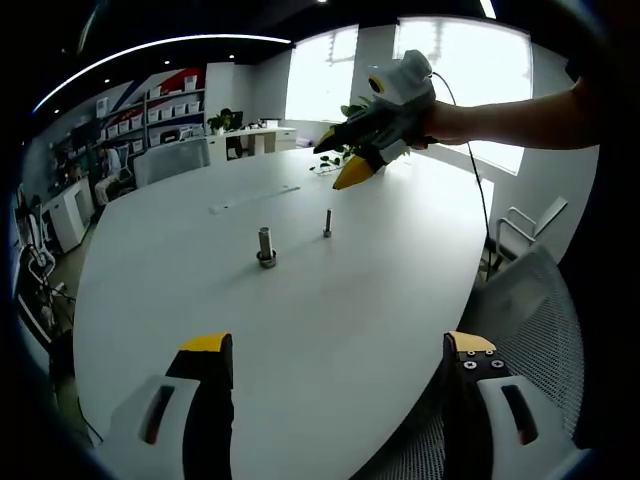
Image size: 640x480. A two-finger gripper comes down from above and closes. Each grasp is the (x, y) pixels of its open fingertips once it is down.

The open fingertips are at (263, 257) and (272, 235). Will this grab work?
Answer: Yes

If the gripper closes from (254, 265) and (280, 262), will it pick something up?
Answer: No

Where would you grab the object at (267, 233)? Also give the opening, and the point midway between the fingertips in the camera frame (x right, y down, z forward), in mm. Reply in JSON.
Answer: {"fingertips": [[254, 247], [276, 244]], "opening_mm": 39, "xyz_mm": [-109, 2, 336]}

